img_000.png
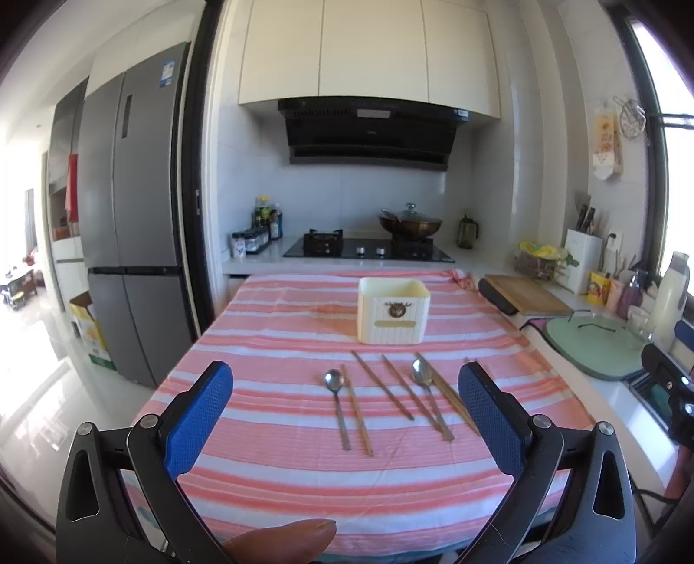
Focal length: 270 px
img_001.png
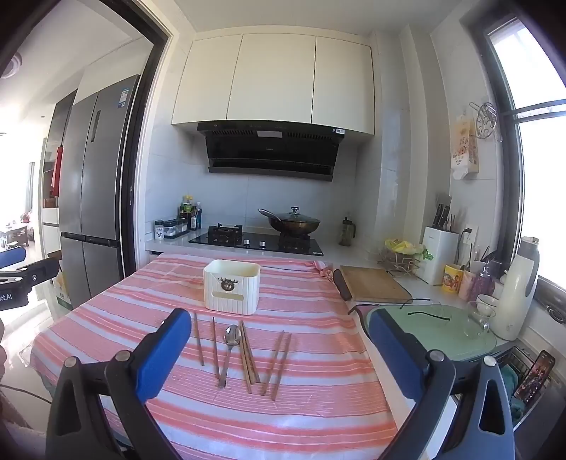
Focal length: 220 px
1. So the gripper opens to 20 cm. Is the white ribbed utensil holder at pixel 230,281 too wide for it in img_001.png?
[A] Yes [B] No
[B]
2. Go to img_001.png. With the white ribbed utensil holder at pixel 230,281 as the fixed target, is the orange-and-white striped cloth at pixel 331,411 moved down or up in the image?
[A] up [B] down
[A]
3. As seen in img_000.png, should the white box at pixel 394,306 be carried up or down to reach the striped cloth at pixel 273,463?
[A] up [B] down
[B]
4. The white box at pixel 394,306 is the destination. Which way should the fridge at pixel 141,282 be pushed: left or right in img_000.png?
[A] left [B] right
[B]
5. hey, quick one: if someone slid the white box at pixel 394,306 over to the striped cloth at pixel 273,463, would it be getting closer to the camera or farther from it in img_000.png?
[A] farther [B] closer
[B]
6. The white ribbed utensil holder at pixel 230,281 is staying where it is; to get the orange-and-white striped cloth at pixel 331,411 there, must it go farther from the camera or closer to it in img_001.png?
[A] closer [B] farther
[B]
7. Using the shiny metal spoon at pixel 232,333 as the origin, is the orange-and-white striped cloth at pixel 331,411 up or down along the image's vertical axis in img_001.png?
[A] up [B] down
[B]
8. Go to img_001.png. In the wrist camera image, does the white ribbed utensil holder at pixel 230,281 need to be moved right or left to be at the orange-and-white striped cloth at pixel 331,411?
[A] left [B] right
[B]
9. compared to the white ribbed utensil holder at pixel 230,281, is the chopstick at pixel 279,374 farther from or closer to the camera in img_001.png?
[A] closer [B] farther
[A]
